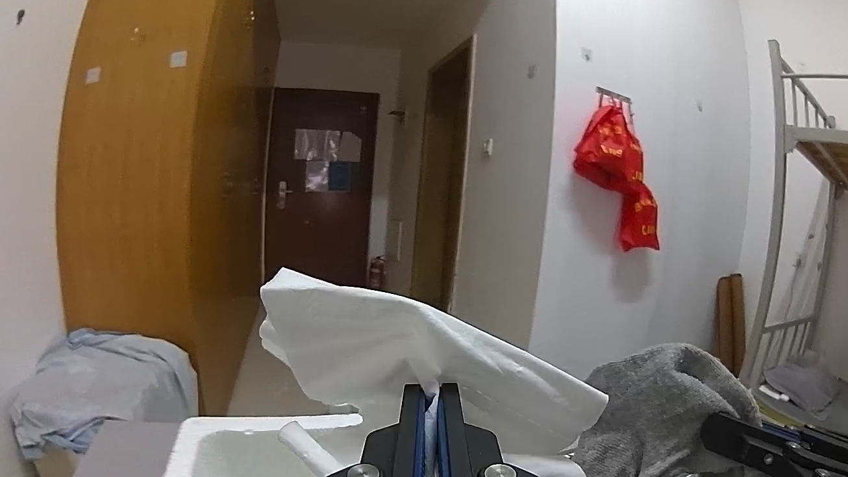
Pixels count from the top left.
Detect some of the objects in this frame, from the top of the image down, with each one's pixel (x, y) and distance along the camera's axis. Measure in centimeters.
- red plastic bag: [609, 154], 129.7 cm
- dark brown door: [318, 189], 362.2 cm
- fire extinguisher: [376, 269], 379.5 cm

